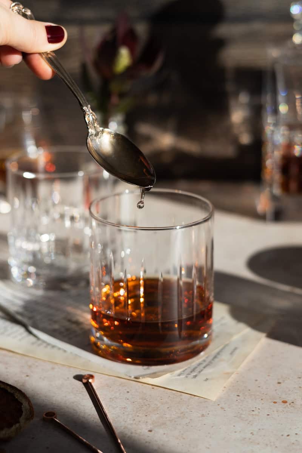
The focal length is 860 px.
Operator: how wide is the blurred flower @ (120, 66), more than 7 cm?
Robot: Yep.
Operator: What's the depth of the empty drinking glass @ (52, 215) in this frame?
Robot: Depth: 69.5 cm.
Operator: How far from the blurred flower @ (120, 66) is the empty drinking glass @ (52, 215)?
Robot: Roughly 22.6 cm in a straight line.
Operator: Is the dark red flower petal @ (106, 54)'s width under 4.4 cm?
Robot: Yep.
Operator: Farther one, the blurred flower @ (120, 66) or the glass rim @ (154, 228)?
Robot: I'd go with the blurred flower.
